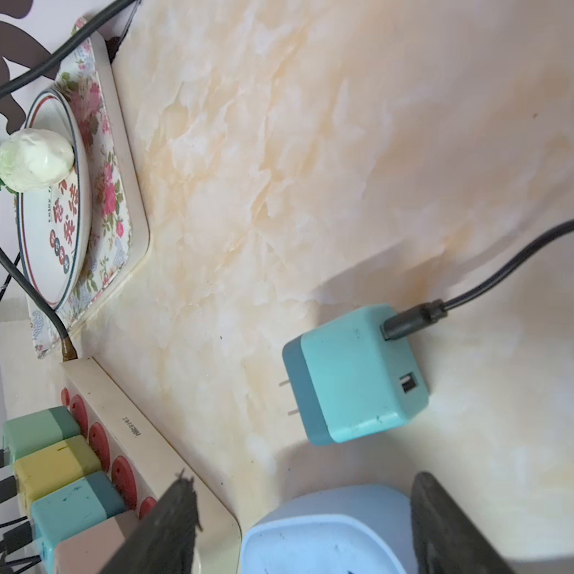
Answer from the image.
In gripper coordinates, how is the teal charger at (354,372) offset from the fingertips? No need to be exact.

Right by 2 centimeters, then up by 0 centimeters, then forward by 5 centimeters.

